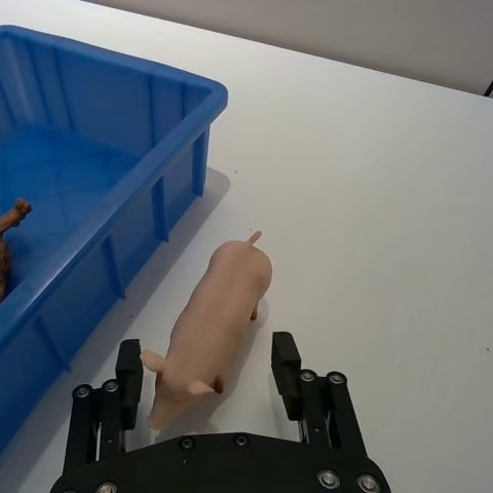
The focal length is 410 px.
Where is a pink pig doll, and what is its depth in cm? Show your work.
Pixel: (224, 303)
Edges: (149, 417), (266, 254)
Apparent span = √((266 − 149)² + (417 − 254)²) = 201 px
Physical span ≈ 8.2 cm
Distance = focal length × physical span ÷ apparent span = 410 × 8.2 ÷ 201 = 16.7 cm
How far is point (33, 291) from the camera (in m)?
0.135
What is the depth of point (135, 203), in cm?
17.4
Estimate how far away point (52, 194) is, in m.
0.264
